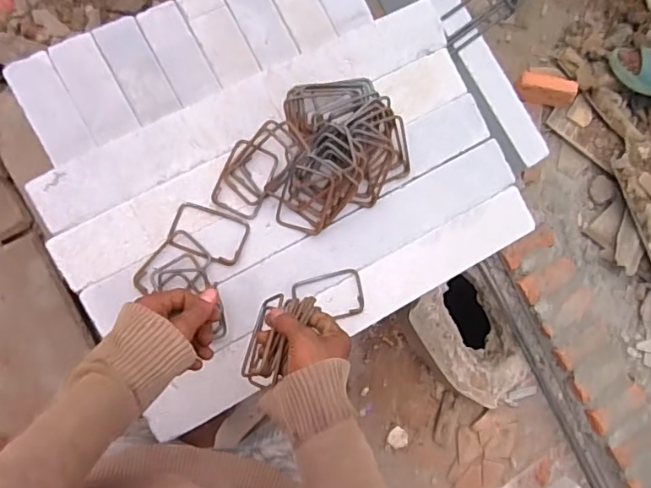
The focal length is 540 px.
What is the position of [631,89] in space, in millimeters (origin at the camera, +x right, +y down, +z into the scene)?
(809, -410, 1373)

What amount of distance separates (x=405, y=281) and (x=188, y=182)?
1.048ft

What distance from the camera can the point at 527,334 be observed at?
1409 millimetres

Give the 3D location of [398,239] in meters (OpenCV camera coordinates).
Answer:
(0.102, -0.007, 0.744)

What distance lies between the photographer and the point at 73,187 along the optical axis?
0.693m

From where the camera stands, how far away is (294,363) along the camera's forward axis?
1.728 feet

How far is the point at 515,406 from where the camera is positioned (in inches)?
55.79

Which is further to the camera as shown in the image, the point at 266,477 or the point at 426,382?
the point at 426,382

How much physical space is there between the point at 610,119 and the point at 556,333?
606mm

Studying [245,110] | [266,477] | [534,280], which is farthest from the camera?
[534,280]

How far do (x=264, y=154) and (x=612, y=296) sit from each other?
117.7cm

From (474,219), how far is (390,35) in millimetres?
287

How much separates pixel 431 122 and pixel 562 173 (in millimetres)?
869

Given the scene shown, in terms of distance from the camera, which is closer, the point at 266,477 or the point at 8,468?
the point at 8,468

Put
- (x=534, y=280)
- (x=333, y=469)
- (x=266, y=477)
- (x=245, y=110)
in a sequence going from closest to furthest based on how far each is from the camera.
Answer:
(x=333, y=469) → (x=266, y=477) → (x=245, y=110) → (x=534, y=280)

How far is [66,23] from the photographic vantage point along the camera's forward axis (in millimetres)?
1364

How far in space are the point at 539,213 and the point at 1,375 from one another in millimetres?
1469

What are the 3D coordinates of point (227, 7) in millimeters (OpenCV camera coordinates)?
(-162, -395, 907)

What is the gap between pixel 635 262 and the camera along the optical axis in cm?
140.0

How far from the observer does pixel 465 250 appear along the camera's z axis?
75.2 cm

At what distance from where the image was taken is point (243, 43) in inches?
35.81

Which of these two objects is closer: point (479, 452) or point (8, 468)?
point (8, 468)

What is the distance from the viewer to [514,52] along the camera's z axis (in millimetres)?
1443
